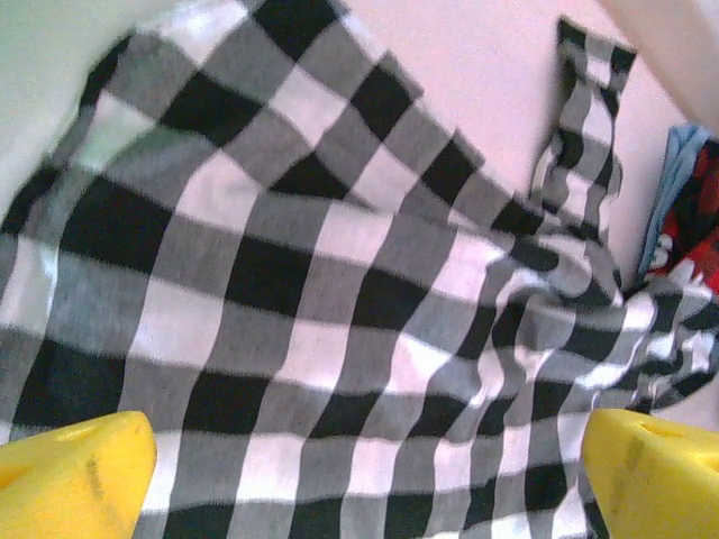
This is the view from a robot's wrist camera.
The side offset from the fingertips to the cloth seen at x=258, y=255 works out to 58 millimeters to the left.
The approach-axis offset between the TCP and the cloth seen at x=258, y=255 is 152 millimeters.
